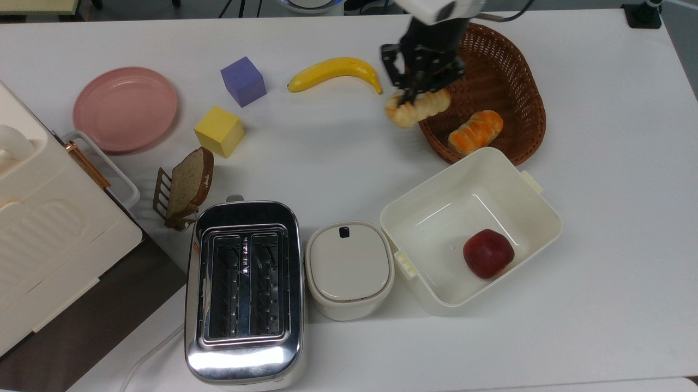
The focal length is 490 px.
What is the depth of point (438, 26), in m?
0.622
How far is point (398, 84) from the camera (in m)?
0.730
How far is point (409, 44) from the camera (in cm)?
67.1
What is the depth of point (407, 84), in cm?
72.4
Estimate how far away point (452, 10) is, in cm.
58.0
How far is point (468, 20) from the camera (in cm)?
63.2
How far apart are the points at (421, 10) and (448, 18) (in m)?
0.043
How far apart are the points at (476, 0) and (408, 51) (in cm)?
12.1
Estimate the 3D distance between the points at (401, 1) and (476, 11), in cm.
10.2
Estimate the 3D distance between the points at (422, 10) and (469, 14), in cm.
7.8
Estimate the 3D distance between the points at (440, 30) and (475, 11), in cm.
4.8
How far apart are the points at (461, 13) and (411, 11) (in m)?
0.066
